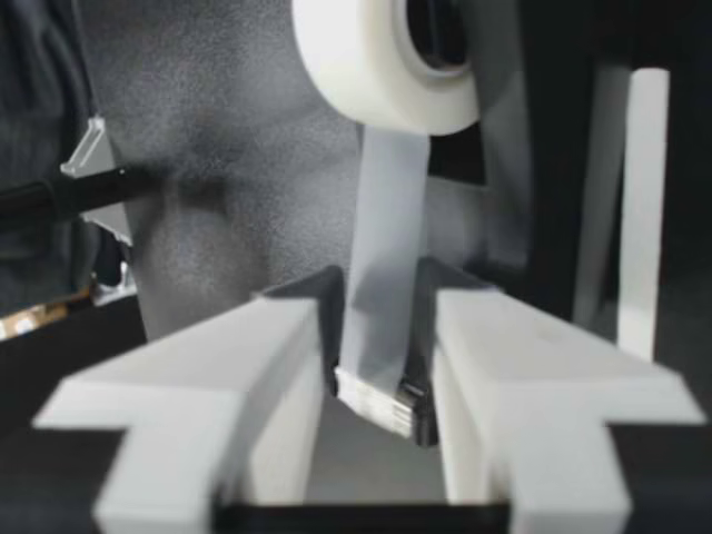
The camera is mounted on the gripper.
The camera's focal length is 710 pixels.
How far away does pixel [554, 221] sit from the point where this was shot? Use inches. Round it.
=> Roughly 6 in.
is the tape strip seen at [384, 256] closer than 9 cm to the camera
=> No
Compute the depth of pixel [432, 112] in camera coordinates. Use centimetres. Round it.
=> Roughly 15 cm from the viewpoint.
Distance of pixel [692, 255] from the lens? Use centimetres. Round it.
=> Its depth is about 17 cm.
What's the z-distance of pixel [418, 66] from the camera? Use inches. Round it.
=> About 6 in.
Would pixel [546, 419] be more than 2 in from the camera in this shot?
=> Yes
